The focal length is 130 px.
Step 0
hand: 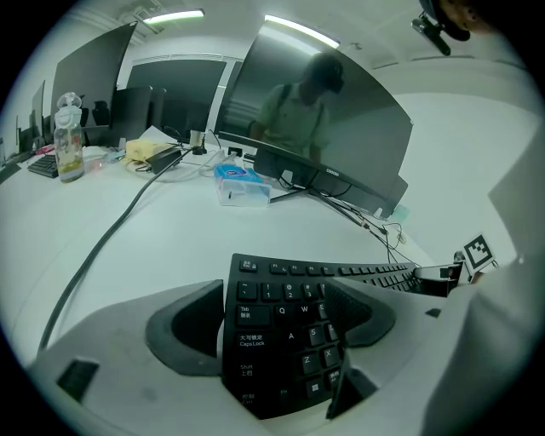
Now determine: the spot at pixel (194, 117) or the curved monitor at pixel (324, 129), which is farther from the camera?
the spot at pixel (194, 117)
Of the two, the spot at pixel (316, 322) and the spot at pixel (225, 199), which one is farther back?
the spot at pixel (225, 199)
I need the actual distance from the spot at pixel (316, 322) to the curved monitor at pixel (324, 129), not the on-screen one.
36.9 cm
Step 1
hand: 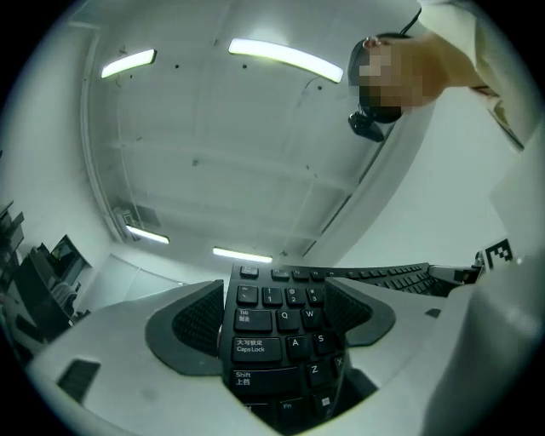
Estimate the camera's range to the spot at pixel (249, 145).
183.2 cm
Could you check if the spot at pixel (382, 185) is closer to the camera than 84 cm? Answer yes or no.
no
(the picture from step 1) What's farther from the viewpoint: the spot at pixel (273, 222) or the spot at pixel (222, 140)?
the spot at pixel (273, 222)
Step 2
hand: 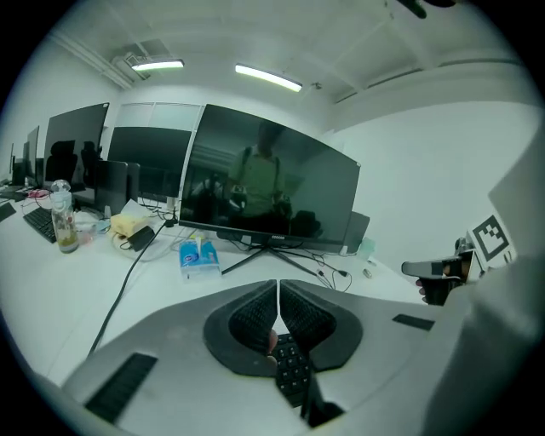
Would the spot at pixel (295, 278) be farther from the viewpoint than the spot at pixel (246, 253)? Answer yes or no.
no
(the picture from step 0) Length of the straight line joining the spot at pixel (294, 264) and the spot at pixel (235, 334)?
7.8 cm
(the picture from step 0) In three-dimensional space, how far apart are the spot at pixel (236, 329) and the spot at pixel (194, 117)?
72.8 cm
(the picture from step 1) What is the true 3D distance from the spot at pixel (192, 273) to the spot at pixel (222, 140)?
275.1 cm
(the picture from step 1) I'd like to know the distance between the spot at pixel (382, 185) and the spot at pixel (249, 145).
218.0 cm
